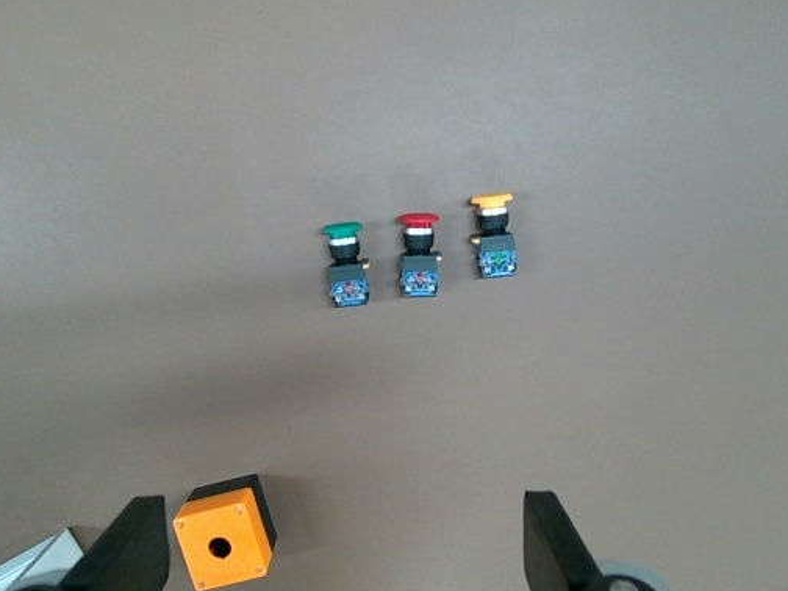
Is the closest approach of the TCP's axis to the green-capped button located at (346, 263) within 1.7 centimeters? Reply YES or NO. NO
